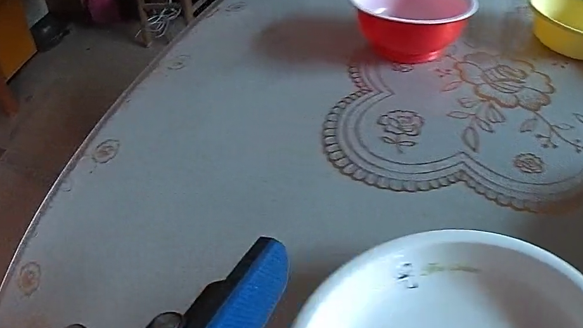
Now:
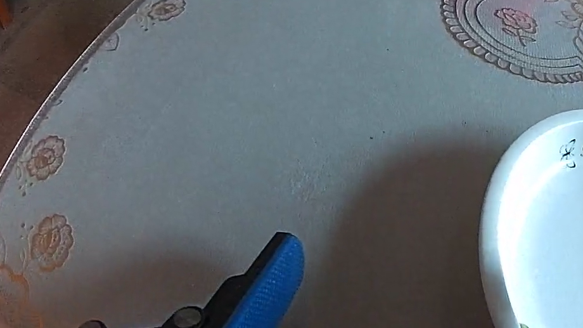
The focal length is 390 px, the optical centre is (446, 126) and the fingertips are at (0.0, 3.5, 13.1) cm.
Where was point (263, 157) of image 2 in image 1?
[163, 283]
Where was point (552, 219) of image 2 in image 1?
out of view
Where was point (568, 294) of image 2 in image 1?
out of view
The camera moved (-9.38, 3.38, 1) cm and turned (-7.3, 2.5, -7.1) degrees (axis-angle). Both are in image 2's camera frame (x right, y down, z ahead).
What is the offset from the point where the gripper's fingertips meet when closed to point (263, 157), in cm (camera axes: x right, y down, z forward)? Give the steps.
Match in image 1: (163, 283)
Lens distortion: too large to triangulate
Depth by eye ~ 15.2 cm
Right of the camera ~ -7.7 cm
Down from the camera ~ 1.3 cm
Offset = (right, down, depth) - fingertips = (-7.7, 1.3, 15.2) - (0.0, 3.5, 13.1) = (-7.7, -2.2, 2.1) cm
Between the fingers? no
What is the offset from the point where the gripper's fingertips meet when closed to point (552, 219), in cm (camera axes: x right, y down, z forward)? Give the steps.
Match in image 1: out of view, so can't triangulate
Depth by eye ~ 15.8 cm
Right of the camera ~ 4.5 cm
Down from the camera ~ 3.9 cm
Offset = (right, down, depth) - fingertips = (4.5, 3.9, 15.8) - (0.0, 3.5, 13.1) = (4.5, 0.4, 2.7) cm
Between the fingers? no
